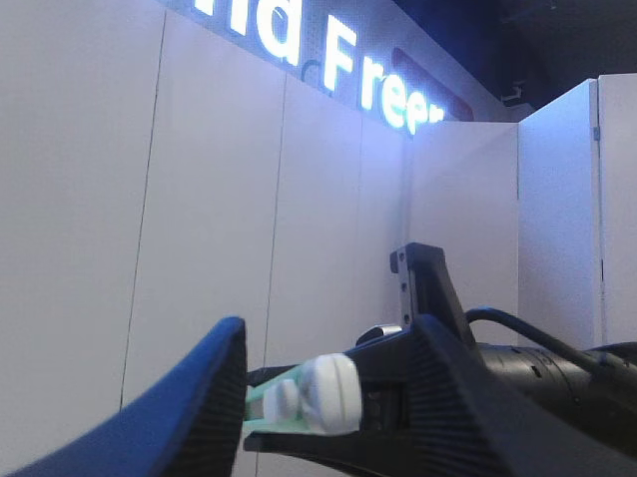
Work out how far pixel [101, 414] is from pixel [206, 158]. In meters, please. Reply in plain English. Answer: Approximately 0.65m.
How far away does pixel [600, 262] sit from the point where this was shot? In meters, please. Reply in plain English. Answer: 1.51m from the camera.
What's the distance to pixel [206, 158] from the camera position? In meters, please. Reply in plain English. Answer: Estimated at 1.30m.
